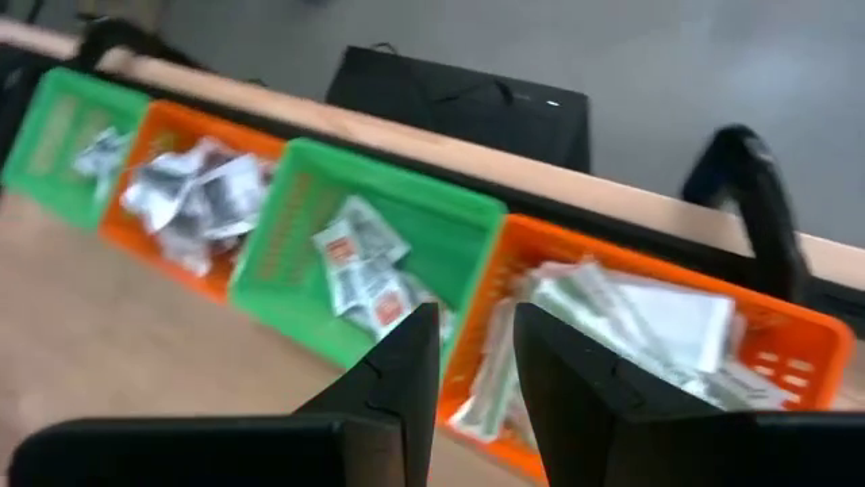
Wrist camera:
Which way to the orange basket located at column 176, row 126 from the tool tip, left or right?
left
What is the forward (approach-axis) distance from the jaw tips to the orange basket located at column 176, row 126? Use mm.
263
